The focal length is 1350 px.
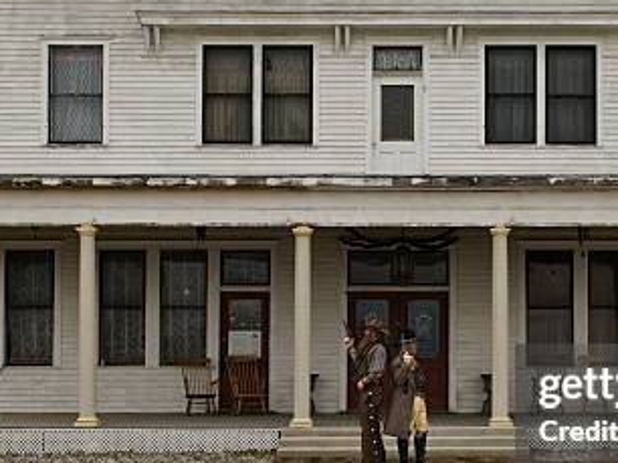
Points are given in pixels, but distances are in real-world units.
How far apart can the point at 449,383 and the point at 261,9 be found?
6569mm

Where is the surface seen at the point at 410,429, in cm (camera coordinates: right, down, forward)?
(132, 256, 1745)

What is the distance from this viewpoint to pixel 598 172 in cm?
2084

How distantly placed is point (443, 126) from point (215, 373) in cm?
531

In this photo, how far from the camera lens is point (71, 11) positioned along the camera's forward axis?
21675 millimetres

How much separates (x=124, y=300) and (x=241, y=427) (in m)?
3.72

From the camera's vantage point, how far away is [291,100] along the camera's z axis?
21.4 meters

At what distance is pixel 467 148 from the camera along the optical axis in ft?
69.0

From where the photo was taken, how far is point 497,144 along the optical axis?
21.0 meters

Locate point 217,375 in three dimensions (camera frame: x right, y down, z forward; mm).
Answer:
(-1454, 2277, 21626)

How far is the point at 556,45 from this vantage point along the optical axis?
69.4ft

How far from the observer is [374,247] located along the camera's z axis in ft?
70.7

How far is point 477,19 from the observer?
20.9 metres

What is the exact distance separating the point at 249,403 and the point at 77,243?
373 centimetres

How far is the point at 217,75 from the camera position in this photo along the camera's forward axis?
21.5m

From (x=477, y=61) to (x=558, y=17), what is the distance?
1.43 m

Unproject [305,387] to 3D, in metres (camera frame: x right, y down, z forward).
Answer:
(-0.04, 2.19, 19.08)

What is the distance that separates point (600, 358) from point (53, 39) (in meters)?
9.99
